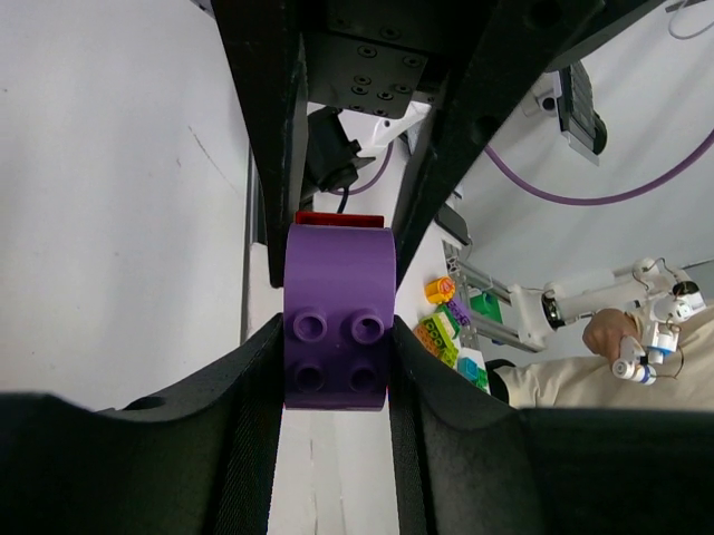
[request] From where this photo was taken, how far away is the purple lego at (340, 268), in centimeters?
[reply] 12.1cm
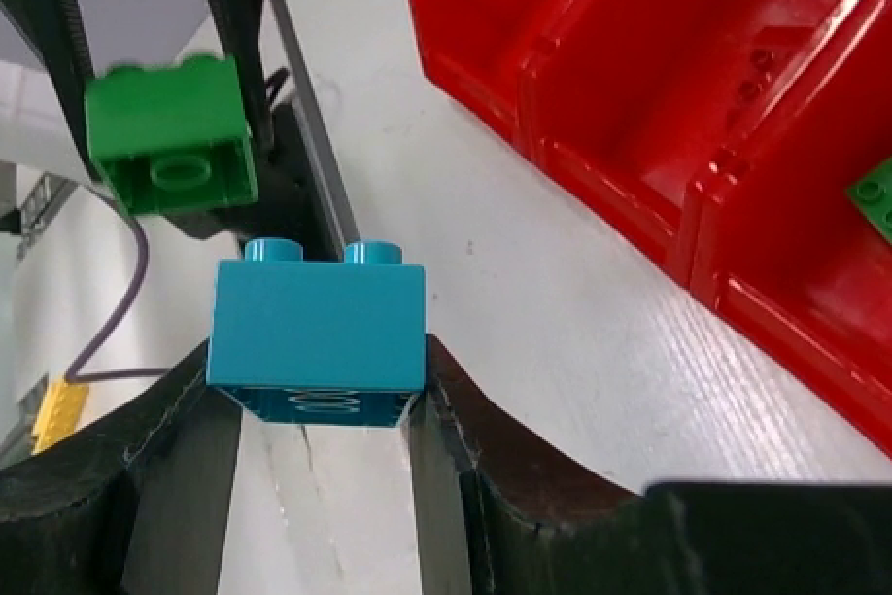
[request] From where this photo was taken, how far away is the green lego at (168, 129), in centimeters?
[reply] 15.3cm
